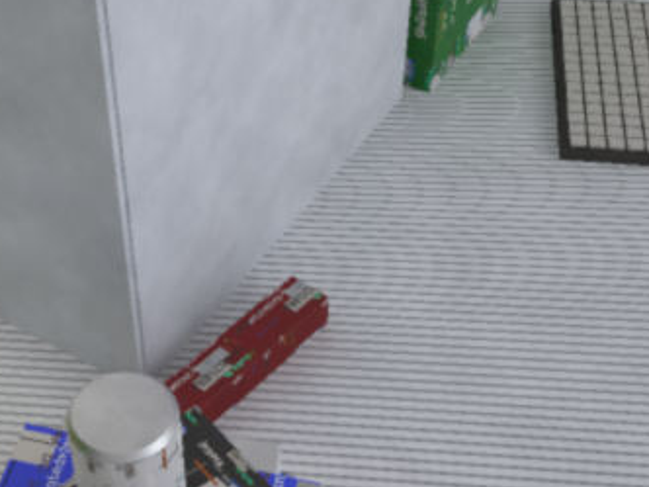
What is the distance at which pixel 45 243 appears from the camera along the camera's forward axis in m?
1.009

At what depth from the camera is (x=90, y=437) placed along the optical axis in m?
0.743

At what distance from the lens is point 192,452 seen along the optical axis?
90.6cm

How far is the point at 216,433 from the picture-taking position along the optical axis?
0.920 metres

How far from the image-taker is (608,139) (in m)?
1.331

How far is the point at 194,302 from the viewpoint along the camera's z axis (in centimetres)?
110.3

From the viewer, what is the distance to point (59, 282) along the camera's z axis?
1.036 meters

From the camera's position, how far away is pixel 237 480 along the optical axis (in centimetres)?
89.0

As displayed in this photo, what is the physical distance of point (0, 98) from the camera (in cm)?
91.4
